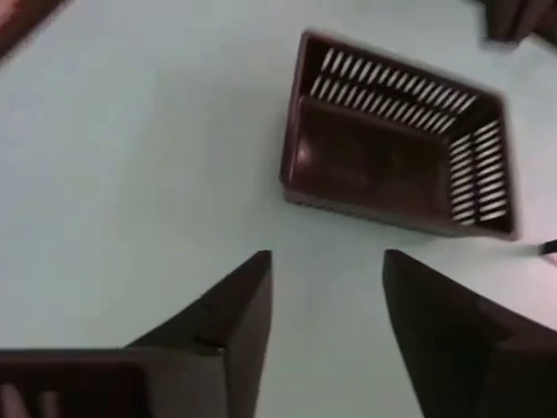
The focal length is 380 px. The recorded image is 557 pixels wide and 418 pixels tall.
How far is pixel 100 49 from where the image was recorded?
0.260m

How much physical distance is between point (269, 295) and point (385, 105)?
22.6 centimetres

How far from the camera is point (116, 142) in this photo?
0.791 ft

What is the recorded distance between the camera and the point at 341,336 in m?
0.233

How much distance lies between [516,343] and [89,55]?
0.286m

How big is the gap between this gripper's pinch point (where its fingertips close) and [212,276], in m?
0.134

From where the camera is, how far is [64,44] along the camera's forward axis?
0.835 ft

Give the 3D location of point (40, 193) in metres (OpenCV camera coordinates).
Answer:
(-0.135, -0.009, 0.220)

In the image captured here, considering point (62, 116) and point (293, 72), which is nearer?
point (62, 116)

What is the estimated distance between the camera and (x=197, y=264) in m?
0.228

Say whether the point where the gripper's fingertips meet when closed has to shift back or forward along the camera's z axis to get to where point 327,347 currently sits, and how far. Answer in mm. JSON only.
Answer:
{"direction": "forward", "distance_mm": 121}

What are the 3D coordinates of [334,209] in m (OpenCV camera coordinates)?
(0.039, 0.000, 0.255)

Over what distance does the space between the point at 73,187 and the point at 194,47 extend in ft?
0.435

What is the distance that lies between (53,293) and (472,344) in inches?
8.31

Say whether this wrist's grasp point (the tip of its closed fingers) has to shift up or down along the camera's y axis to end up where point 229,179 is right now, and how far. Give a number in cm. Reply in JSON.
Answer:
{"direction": "up", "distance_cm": 3.8}

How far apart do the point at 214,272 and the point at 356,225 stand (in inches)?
4.06

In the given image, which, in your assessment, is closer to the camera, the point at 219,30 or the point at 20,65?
the point at 20,65

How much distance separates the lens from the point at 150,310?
8.40 inches

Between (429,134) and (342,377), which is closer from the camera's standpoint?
(342,377)

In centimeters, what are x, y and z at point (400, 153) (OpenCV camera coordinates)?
(9.7, -4.3, 29.0)

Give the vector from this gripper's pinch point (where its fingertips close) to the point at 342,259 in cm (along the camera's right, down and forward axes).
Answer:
(2.6, 1.5, 14.3)

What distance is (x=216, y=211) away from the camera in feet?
0.792

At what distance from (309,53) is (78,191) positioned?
0.166m

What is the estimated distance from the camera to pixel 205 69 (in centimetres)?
27.6

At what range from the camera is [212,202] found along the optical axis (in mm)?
243
